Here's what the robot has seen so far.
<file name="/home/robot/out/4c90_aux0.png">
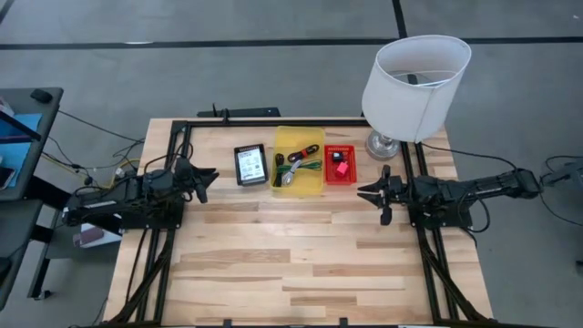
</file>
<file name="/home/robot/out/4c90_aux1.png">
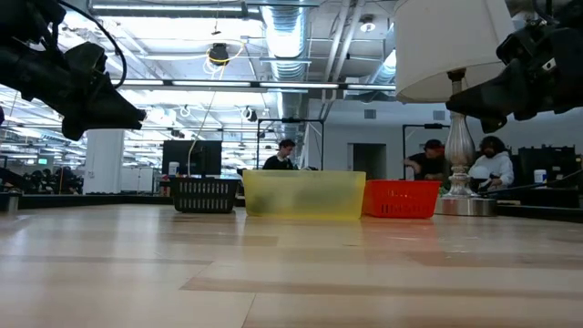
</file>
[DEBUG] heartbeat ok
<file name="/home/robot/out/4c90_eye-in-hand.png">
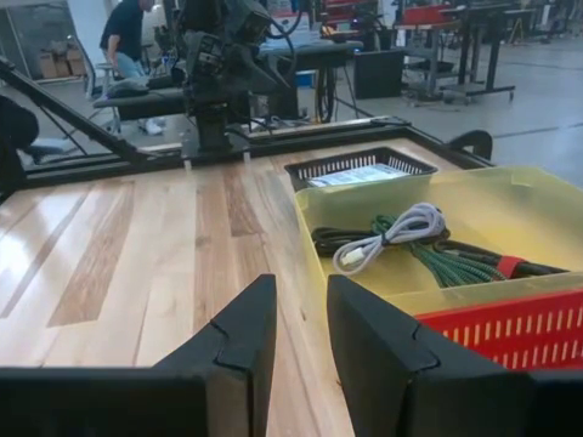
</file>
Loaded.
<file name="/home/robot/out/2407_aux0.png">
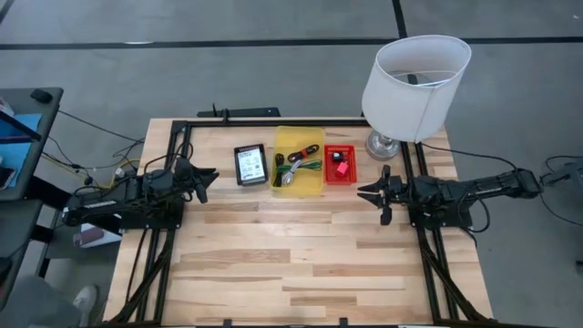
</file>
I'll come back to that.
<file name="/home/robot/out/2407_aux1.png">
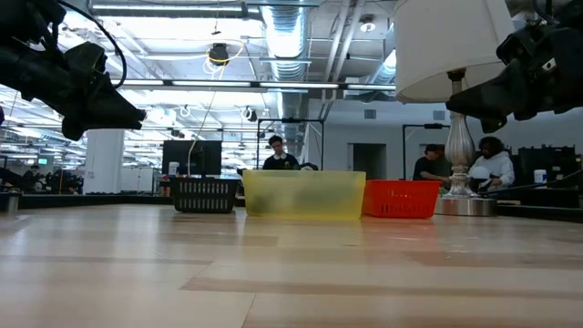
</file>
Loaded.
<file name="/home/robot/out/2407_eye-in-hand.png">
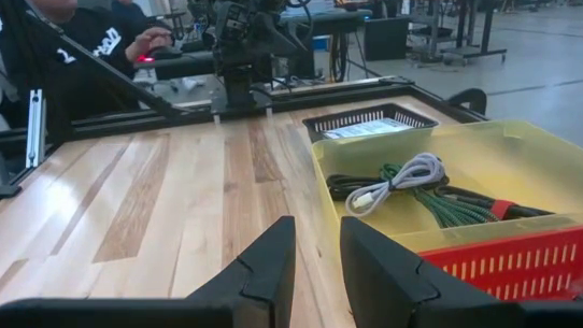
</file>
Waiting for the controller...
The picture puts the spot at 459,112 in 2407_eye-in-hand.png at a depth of 59 centimetres.
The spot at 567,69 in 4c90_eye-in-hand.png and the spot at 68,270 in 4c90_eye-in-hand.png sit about 549 centimetres from each other.
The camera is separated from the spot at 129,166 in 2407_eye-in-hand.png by 55 centimetres.
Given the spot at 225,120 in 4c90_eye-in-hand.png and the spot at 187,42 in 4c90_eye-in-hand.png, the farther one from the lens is the spot at 225,120 in 4c90_eye-in-hand.png.
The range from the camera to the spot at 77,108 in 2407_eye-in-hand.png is 73 centimetres.
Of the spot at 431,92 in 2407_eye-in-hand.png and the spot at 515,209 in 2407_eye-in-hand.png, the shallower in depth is the spot at 515,209 in 2407_eye-in-hand.png.
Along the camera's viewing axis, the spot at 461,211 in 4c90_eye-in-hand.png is 44 centimetres out.
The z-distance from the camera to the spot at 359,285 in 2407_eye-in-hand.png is 9 centimetres.
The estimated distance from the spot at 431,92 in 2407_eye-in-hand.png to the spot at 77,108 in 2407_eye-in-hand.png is 74 centimetres.
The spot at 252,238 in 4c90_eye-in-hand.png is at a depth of 46 centimetres.
